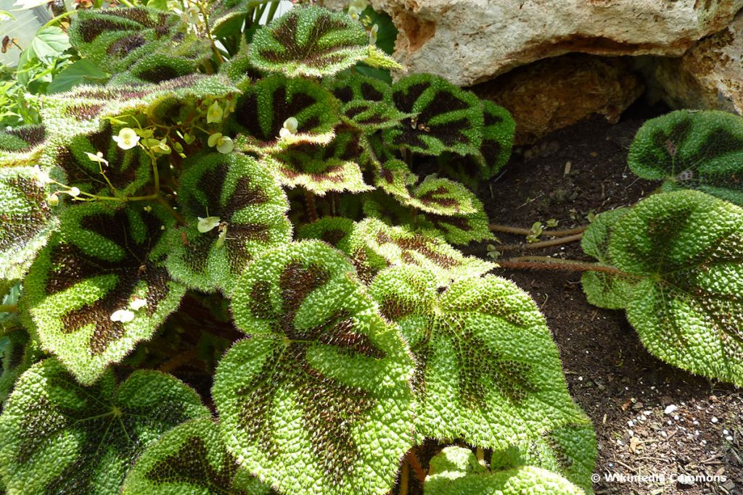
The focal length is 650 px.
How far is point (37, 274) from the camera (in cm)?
38.6
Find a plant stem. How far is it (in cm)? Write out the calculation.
Location: (556, 265)
Edge pixels: (495, 261), (622, 272)
Span in pixels = √((622 − 495)² + (272 − 261)²) = 127 px
Actual span ≈ 9.5 cm
Distance from the camera = focal length × actual span ÷ span in pixels = 650 × 9.5 ÷ 127 = 48.6 cm
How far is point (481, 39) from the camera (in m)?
0.564
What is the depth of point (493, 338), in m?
0.363
